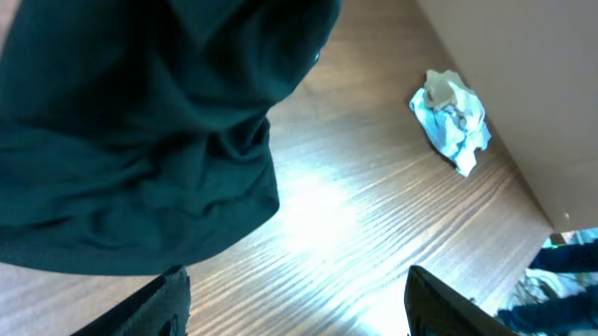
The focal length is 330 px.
Question: does pixel (x=321, y=269) sit further than 170mm away from the lens
Answer in JSON.
Answer: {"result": true}

Question: does pixel (x=399, y=245) sit further than 300mm away from the lens
Answer in JSON.
Answer: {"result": true}

Question: does pixel (x=283, y=290) sit further than 200mm away from the lens
Answer in JSON.
Answer: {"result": true}

